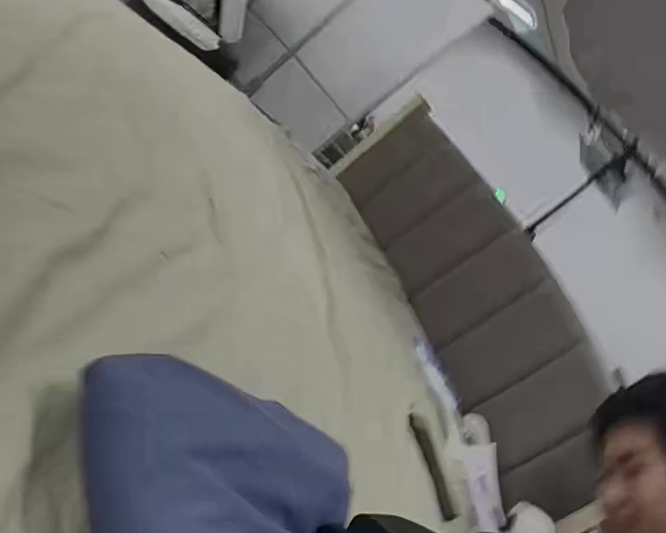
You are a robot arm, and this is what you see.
Operator: Find the depth of the spot at pixel (23, 174).
(A) 25.3 cm
(B) 15.9 cm
Robot: (A) 25.3 cm
Operator: From this vantage point, how far off is the spot at pixel (423, 143)?
(A) 740.3 cm
(B) 138.8 cm
(C) 242.6 cm
(D) 423.7 cm
Robot: (B) 138.8 cm
Operator: If you measured straight from the spot at pixel (199, 284) to the spot at pixel (35, 514) with a ruler, what would you get?
(A) 37.8 cm
(B) 59.2 cm
(C) 24.2 cm
Robot: (C) 24.2 cm
Operator: How much more depth does the spot at pixel (284, 296) have than the spot at pixel (199, 284)?
(A) 47.9 cm
(B) 26.4 cm
(C) 14.6 cm
(D) 87.0 cm
Robot: (C) 14.6 cm
Operator: distance camera the spot at pixel (375, 57)
(A) 310.3 cm
(B) 445.2 cm
Robot: (A) 310.3 cm
